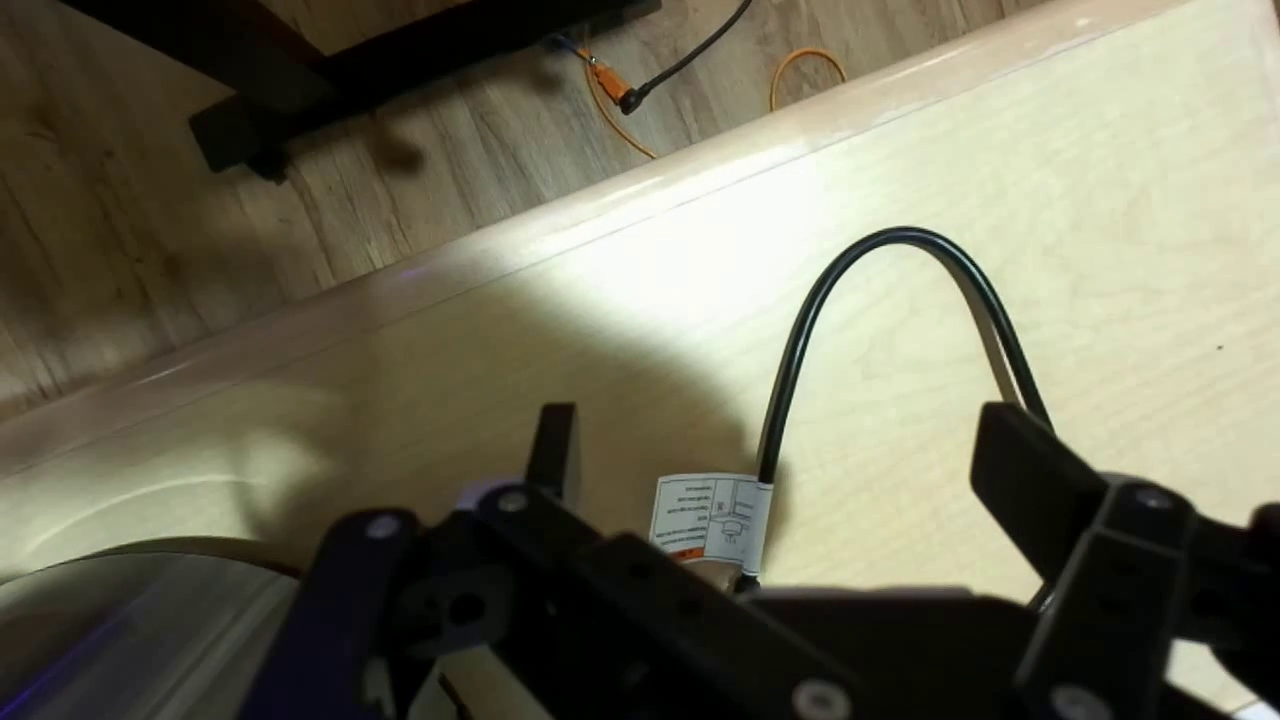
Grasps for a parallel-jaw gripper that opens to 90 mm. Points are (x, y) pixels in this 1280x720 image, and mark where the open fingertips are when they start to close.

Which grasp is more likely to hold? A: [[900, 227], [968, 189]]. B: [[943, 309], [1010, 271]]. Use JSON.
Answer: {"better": "B", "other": "slips"}

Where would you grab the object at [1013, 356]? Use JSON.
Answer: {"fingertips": [[954, 321], [1007, 280]]}

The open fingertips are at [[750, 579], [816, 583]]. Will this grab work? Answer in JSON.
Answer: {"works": false, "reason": "finger_hits_object"}

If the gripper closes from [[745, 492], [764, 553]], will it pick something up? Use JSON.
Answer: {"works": false, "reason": "too_narrow"}

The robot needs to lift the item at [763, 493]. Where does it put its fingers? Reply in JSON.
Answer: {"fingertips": [[740, 431], [799, 444]]}

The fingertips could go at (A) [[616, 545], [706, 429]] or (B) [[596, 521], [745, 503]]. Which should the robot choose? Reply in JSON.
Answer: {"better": "A", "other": "slips"}

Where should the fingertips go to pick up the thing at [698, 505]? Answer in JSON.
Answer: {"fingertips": [[646, 586], [693, 423]]}

